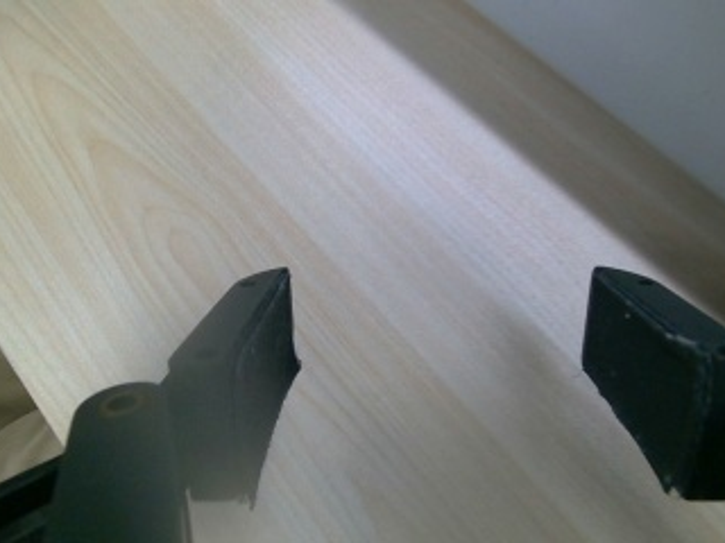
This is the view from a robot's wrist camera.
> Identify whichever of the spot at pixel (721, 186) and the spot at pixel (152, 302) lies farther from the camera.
The spot at pixel (152, 302), it's more distant.
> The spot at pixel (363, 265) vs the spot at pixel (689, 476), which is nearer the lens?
The spot at pixel (689, 476), it seems.
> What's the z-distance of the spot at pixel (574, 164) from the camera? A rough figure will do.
15 centimetres.
